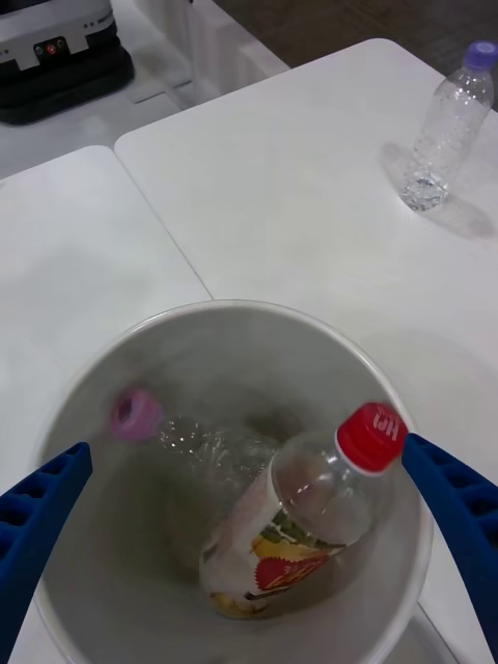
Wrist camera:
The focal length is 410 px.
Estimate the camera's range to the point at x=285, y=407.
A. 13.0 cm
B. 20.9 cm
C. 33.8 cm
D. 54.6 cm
C
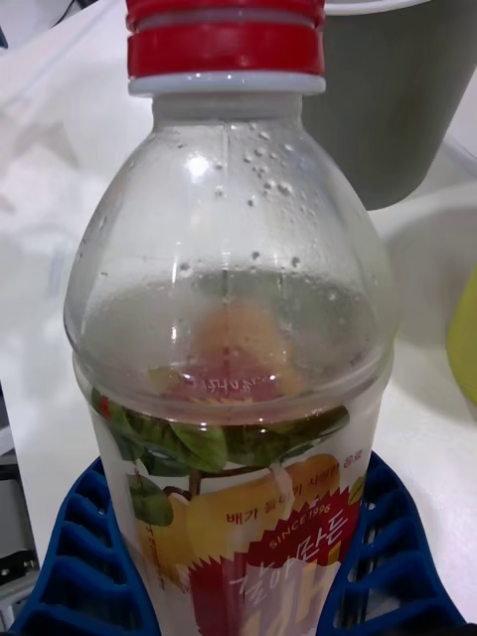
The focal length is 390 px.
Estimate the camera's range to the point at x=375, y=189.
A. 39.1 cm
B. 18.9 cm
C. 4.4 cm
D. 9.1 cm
A
